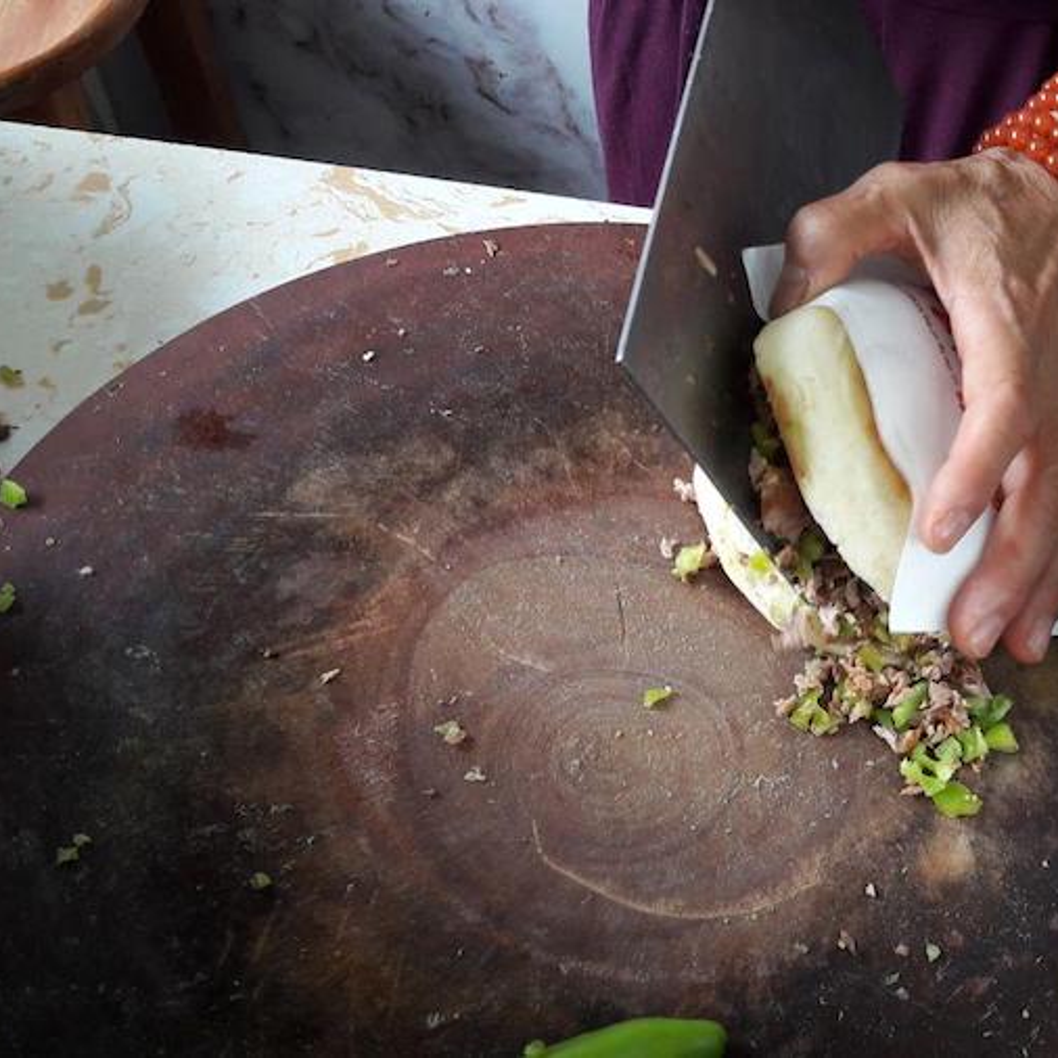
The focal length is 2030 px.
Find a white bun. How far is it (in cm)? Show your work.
Position in the image: (835, 440)
Edge pixels: (789, 312), (889, 596)
Size in the image = sqrt((889 - 789)^2 + (596 - 312)^2) = 301 px
Real size ≈ 9.0 cm
Distance from the camera = focal length * real size / size in the image = 2030 * 9.0 / 301 = 60.7 cm
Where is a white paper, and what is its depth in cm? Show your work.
Position in the image: (925, 433)
Edge pixels: (774, 245), (1054, 634)
Size in the image = sqrt((1054 - 774)^2 + (634 - 245)^2) = 479 px
Real size ≈ 14.5 cm
Distance from the camera = focal length * real size / size in the image = 2030 * 14.5 / 479 = 61.5 cm
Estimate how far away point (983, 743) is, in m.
0.629
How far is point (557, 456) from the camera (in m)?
0.685
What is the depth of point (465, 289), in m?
0.719
